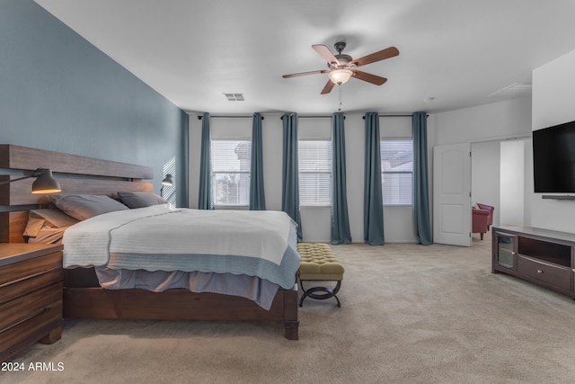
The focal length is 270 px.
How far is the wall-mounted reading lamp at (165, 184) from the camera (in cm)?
380.3
